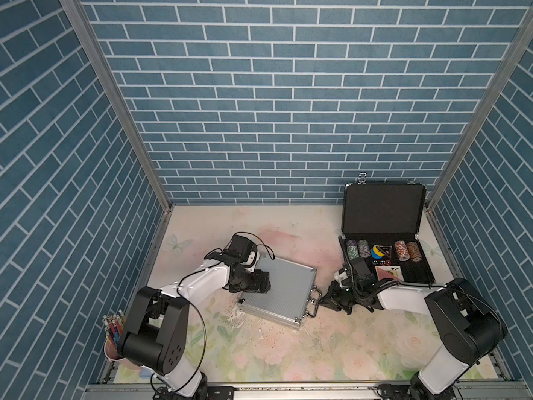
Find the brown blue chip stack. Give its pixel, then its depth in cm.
(415, 254), 102.2 cm
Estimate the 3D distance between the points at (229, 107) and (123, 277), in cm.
68.3
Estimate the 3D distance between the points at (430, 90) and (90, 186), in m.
1.074
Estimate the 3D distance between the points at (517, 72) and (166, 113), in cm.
109.6
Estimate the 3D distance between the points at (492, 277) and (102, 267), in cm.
123.4
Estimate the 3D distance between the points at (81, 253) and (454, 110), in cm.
124.1
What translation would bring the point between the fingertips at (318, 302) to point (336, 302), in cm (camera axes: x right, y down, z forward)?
4.5, -2.2, -8.9
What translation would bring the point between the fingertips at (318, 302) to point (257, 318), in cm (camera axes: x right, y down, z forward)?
-20.4, 4.6, -2.0
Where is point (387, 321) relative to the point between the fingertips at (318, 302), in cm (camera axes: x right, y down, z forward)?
22.3, 5.8, -2.0
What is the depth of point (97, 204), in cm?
81.7
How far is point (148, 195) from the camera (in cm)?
114.0
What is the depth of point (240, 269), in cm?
71.4
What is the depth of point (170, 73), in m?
0.844
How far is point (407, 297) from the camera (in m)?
0.596
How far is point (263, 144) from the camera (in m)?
1.039
